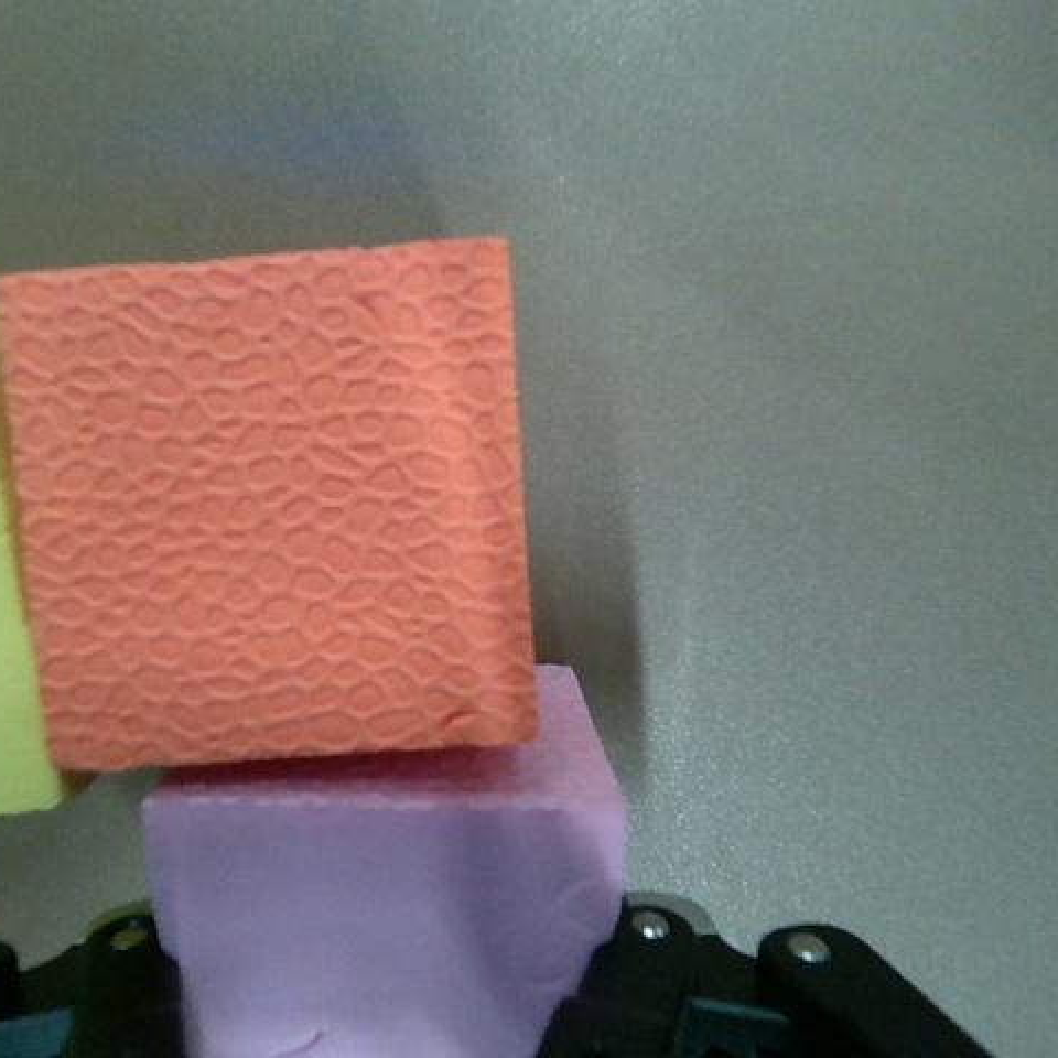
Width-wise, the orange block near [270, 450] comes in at 6.0 centimeters.
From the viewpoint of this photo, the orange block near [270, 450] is 9.9 centimeters away.
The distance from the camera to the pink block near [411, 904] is 10.3 centimeters.
